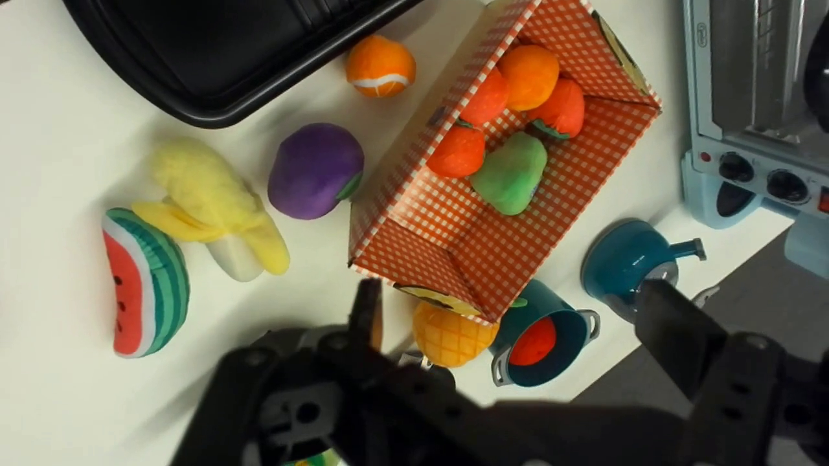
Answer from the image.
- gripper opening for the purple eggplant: 6.8 cm
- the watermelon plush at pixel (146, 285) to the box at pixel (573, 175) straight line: 38.8 cm
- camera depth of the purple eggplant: 36.7 cm
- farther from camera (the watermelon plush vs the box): the box
